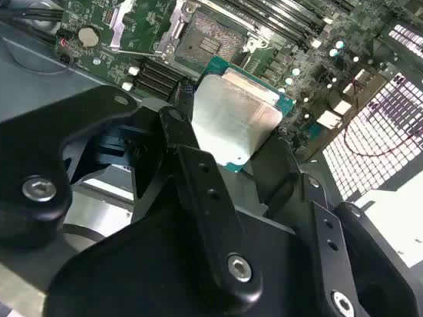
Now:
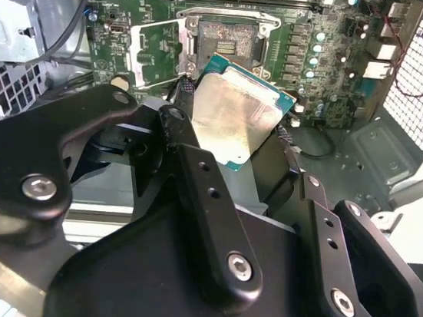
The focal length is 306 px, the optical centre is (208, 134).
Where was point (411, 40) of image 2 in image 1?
[365, 106]
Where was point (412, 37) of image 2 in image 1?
[366, 104]
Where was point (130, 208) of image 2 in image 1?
hidden
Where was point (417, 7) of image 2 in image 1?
[379, 80]
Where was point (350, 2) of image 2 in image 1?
[330, 53]
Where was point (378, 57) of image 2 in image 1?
[334, 109]
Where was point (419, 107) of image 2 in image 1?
[353, 164]
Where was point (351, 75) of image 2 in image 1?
[306, 116]
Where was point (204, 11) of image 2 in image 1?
[204, 3]
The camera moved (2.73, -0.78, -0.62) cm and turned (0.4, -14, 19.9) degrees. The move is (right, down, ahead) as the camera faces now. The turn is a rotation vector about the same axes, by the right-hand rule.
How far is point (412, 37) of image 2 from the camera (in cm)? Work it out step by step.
In image 1: (366, 104)
Lens distortion: small
With the camera's turn undone = (366, 104) rotated by (-0.4, 14, -19.9) degrees = (450, 26)
Parallax in x = 450 − 412 = 38 px
Pixels from centre = 450 − 208 = 242 px
Depth = (focal length × move right − pixels from centre × move ahead) / parallax = (306 × 2.73 − 242 × (-0.62)) / 38 = (835.38 − (-150.04)) / 38 = 985.42 / 38 = 25.9 cm
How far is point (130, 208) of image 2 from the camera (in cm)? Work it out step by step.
In image 1: hidden, so can't triangulate
Estimated depth ≈ 24.2 cm
